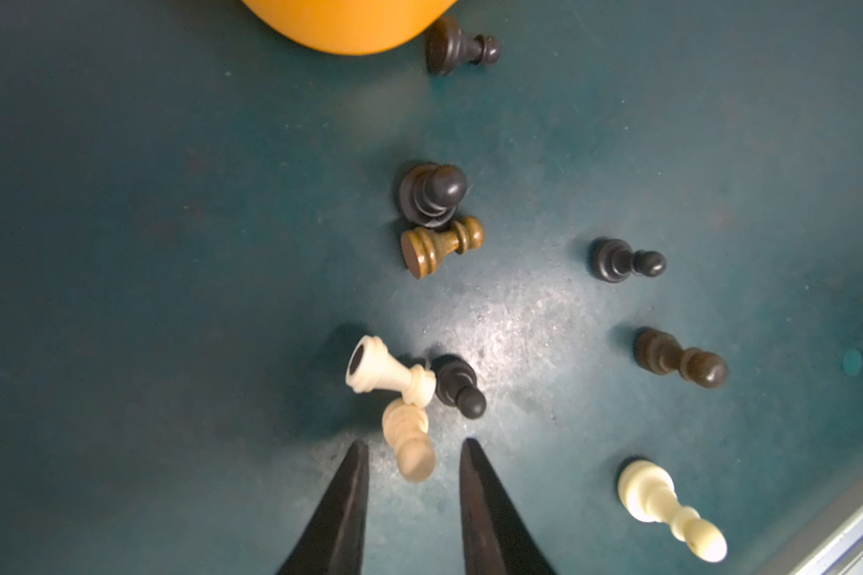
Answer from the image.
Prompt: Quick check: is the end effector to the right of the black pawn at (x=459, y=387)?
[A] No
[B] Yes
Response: [A]

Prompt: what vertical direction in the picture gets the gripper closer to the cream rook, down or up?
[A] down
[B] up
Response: [B]

